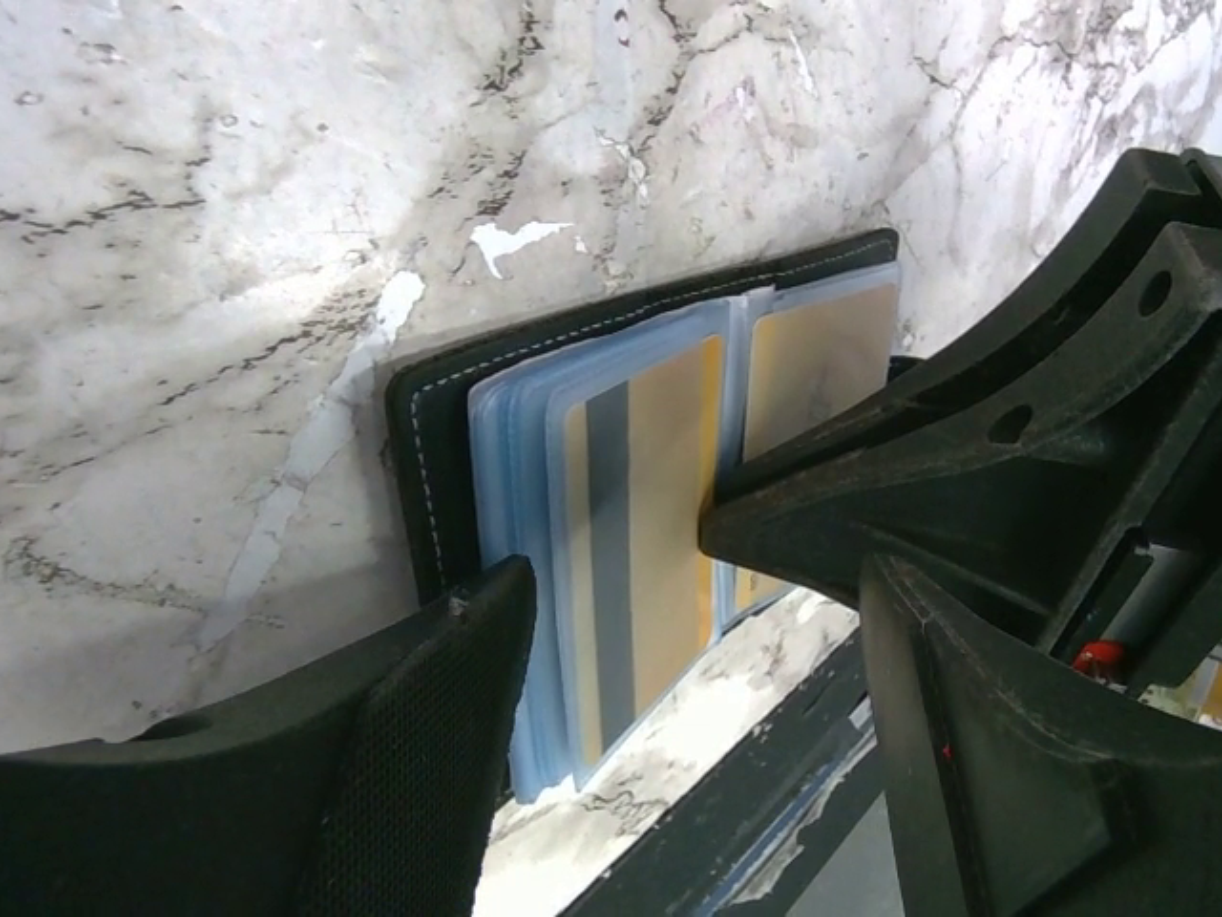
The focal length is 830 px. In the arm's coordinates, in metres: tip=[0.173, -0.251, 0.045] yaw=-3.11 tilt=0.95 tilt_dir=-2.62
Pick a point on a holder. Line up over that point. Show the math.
Holder: pixel (438, 402)
Spot straight below the gripper: (603, 527)
Offset right in the image ≈ -0.027 m
Offset up in the image ≈ 0.035 m
Image right, in the arm's axes = (cos(yaw), sin(yaw)) = (cos(-3.11), sin(-3.11)) = (-1.000, -0.032)
Image up, in the arm's axes = (-sin(yaw), cos(yaw)) = (0.032, -1.000)
Move = offset right × image right + offset up × image up = -0.027 × (-1.000, -0.032) + 0.035 × (0.032, -1.000) = (0.028, -0.034) m
Target = tip + move = (0.173, -0.251) + (0.028, -0.034) = (0.201, -0.285) m
Distance to move = √(0.028² + (-0.034)²) = 0.044 m
Lined up before the move (within 0.02 m)? 0.044 ≥ 0.02, so no
